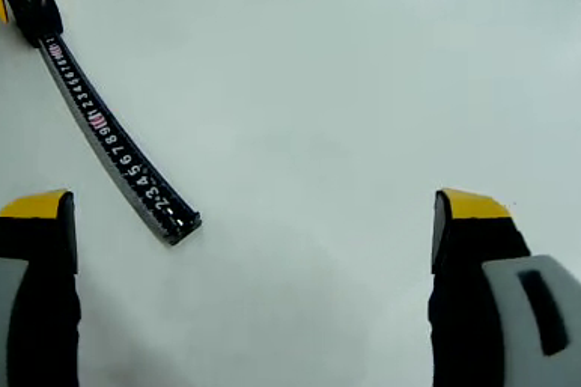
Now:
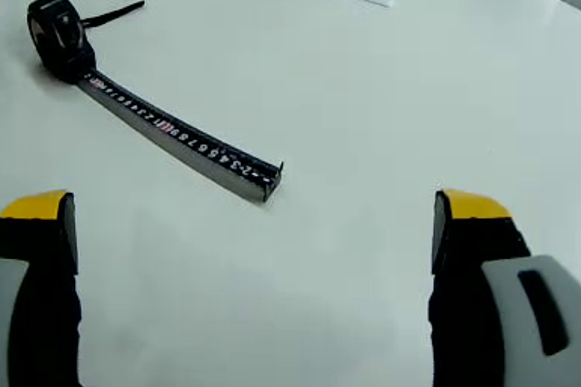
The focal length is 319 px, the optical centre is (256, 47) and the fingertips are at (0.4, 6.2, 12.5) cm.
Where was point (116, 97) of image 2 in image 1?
[66, 72]
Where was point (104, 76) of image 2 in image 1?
[64, 42]
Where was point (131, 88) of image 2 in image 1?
[86, 59]
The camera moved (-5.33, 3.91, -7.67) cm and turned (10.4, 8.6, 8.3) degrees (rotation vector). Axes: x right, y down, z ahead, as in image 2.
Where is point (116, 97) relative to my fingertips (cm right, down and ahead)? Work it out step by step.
Same point in image 1: (66, 72)
Lens distortion: too large to triangulate
Depth: about 27.5 cm
Right of the camera: about -13.1 cm
Down from the camera: about 4.7 cm
Offset = (right, down, depth) - fingertips = (-13.1, 4.7, 27.5) - (0.4, 6.2, 12.5) = (-13.5, -1.5, 15.0) cm
Would closing now pinch that exact spot? no
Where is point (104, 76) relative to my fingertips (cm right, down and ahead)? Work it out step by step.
Same point in image 1: (64, 42)
Lens distortion: too large to triangulate
Depth: about 29.9 cm
Right of the camera: about -15.6 cm
Down from the camera: about 2.9 cm
Offset = (right, down, depth) - fingertips = (-15.6, 2.9, 29.9) - (0.4, 6.2, 12.5) = (-16.0, -3.3, 17.4) cm
Would closing now pinch that exact spot? no
